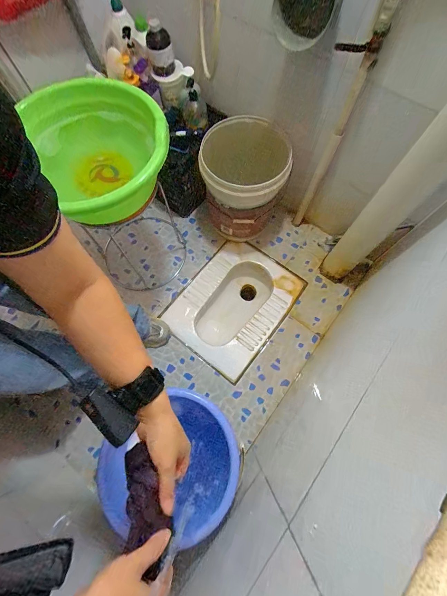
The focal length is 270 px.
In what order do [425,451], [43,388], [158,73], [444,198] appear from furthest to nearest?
[158,73] > [425,451] > [444,198] > [43,388]

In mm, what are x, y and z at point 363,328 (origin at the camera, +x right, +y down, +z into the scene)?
(544, 117, 1040)

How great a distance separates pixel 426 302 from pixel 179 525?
0.993m

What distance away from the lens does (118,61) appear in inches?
38.44

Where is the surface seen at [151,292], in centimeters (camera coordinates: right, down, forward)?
(-31.1, -2.4, 115.3)

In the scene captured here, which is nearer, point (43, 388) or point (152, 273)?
point (43, 388)

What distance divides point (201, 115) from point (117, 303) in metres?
0.966

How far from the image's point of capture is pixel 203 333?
1097 mm

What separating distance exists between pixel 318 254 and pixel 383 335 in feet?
1.344

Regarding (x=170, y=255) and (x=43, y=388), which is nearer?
(x=43, y=388)

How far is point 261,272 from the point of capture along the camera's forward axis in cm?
123.2

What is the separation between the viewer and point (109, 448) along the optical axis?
673 millimetres

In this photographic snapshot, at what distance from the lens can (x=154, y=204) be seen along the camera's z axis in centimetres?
129.4

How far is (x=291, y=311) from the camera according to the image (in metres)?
1.106

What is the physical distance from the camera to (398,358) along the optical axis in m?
0.963

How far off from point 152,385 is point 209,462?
398 mm

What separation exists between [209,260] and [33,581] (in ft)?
3.431

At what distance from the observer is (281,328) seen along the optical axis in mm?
1081

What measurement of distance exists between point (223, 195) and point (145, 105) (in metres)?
0.333

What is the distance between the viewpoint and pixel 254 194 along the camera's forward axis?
875 millimetres

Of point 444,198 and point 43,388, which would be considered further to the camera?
point 444,198

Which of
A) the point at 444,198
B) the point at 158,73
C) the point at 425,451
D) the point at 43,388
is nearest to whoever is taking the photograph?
the point at 43,388

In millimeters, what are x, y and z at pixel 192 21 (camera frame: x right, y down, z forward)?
(-98, -861, 837)
